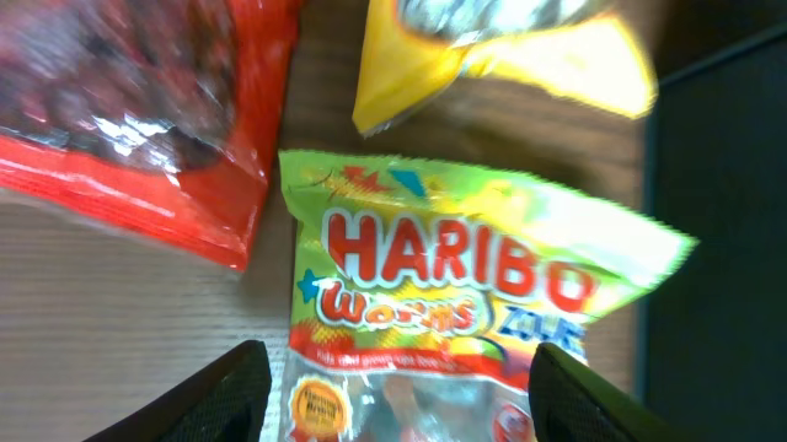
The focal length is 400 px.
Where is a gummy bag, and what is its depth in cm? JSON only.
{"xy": [462, 259], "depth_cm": 14.4}
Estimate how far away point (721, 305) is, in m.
0.151
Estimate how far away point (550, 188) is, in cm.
13.6
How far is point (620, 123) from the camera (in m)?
0.188
